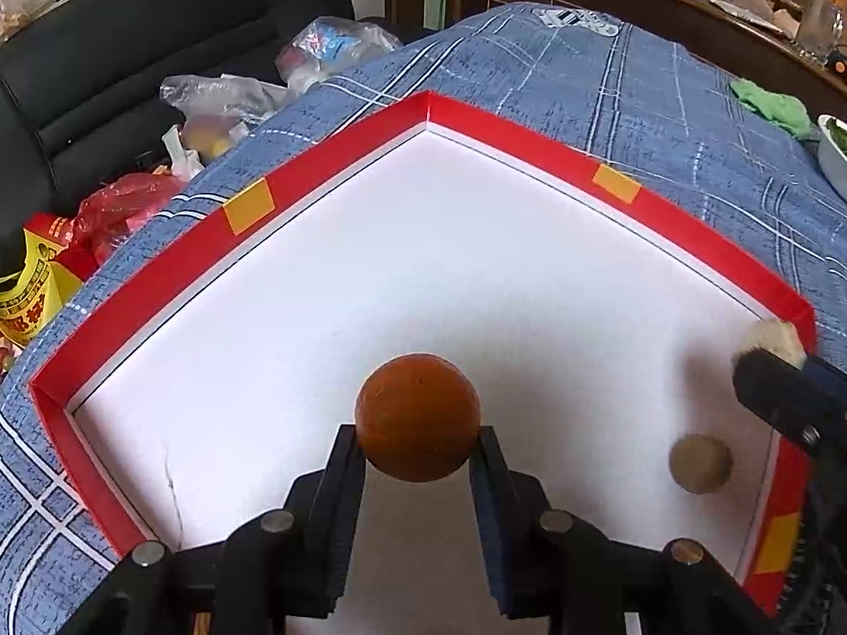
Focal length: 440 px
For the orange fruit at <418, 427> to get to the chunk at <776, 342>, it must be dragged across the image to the right.
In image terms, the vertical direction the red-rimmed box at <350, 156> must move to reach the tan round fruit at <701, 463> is down.
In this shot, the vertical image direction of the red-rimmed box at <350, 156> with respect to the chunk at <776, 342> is up.
